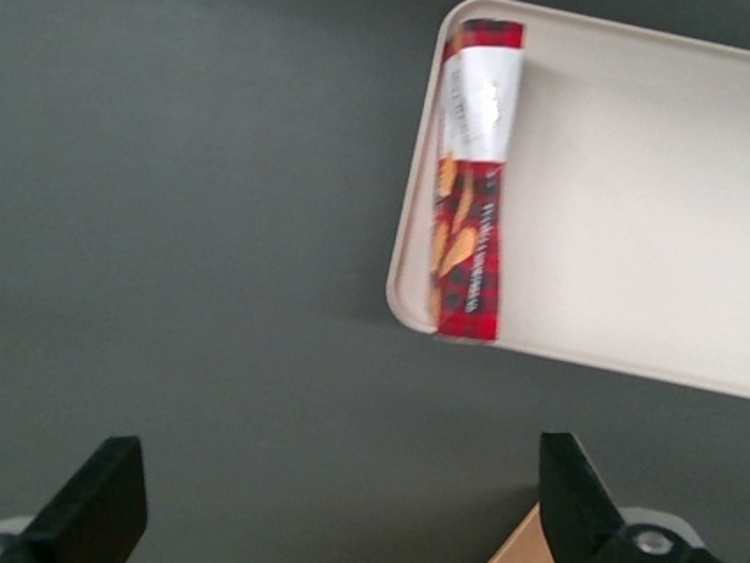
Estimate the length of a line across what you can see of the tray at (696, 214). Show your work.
Real size ≈ 26.6 cm
Edges: (618, 369), (687, 39)
Size in the image = √((687 − 618)² + (369 − 39)²) = 337 px
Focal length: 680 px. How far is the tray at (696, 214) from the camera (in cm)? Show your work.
Distance from the camera = focal length × real size ÷ size in the image = 680 × 26.6 ÷ 337 = 53.7 cm
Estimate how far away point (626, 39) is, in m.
0.527
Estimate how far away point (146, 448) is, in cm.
56.6
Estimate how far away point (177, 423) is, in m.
0.563
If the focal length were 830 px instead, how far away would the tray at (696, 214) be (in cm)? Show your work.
Distance from the camera = focal length × real size ÷ size in the image = 830 × 26.6 ÷ 337 = 65.5 cm
